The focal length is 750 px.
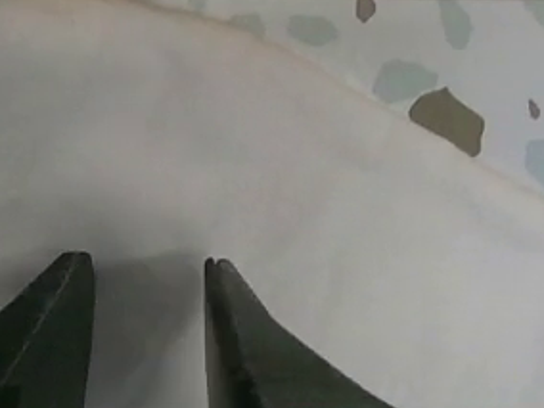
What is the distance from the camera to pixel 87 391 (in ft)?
0.266

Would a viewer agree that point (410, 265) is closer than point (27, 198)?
No

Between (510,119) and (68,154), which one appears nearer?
(68,154)

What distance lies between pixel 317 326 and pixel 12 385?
0.099 m

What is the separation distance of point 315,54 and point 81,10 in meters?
0.053

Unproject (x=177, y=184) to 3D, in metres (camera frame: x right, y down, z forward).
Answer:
(-0.020, -0.004, 0.157)

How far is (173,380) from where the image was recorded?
0.087 m

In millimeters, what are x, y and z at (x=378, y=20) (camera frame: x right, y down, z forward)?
(24, -42, 172)

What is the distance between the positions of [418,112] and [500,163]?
0.087 ft

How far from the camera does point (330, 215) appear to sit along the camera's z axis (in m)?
0.172

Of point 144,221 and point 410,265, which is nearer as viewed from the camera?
point 144,221

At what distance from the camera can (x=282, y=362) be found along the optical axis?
93mm

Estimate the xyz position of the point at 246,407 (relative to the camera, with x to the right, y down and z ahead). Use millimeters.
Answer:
(-3, 21, 79)

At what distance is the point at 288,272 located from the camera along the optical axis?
16.9 centimetres

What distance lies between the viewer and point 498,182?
18.9 cm

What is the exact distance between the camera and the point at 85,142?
149 millimetres

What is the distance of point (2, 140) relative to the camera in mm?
143

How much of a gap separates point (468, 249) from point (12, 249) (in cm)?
10.7

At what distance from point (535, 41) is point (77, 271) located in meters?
0.128

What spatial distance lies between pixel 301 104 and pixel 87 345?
8.8 cm

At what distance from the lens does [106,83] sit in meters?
0.149
